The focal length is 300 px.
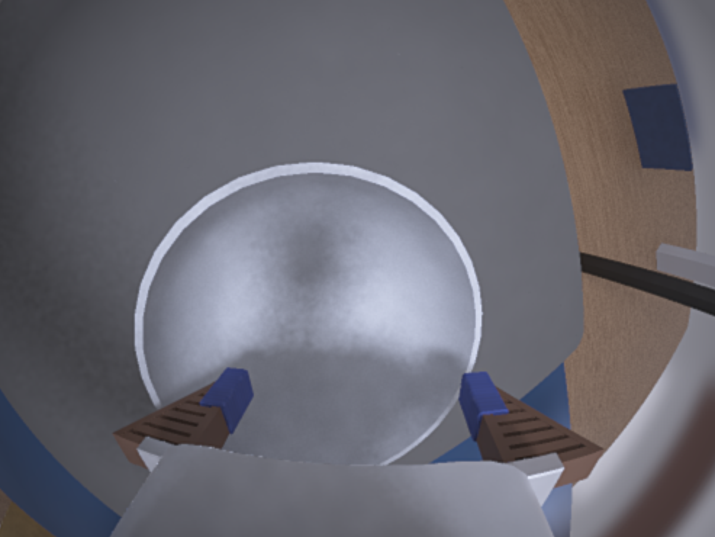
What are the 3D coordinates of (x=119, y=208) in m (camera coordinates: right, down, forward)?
(-0.111, -0.028, 0.110)

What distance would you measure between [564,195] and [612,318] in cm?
242.5

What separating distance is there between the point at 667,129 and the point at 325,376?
2.57 m

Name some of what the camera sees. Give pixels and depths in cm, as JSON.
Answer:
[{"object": "bowl", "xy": [313, 312], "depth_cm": 14.2}]

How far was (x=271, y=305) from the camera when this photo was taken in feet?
0.45

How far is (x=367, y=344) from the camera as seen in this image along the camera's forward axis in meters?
0.15

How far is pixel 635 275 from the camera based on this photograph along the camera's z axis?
3.236 feet

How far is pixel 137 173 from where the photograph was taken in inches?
4.30

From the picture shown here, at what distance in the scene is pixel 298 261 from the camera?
0.14 meters

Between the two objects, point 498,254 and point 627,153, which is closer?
point 498,254

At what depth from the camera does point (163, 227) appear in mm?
118

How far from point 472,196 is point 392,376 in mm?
105

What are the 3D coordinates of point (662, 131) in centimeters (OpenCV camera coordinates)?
(209.7, -100.4, 119.0)

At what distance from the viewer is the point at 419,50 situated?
0.13 m

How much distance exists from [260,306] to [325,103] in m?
0.10

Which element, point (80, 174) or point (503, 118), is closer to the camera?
point (80, 174)

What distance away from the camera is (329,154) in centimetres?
13.2

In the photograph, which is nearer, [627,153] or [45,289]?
[45,289]
